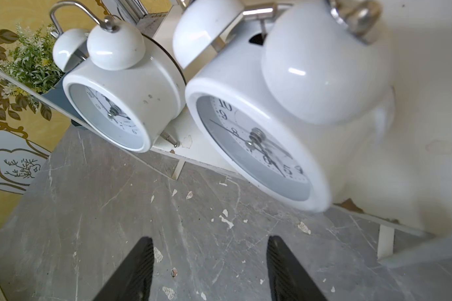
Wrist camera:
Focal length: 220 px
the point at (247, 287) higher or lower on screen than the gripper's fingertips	lower
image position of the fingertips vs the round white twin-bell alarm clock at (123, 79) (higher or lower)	lower
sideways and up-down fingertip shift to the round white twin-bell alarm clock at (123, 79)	5.6 cm left, then 4.5 cm up
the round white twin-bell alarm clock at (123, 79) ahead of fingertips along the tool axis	8.1 cm
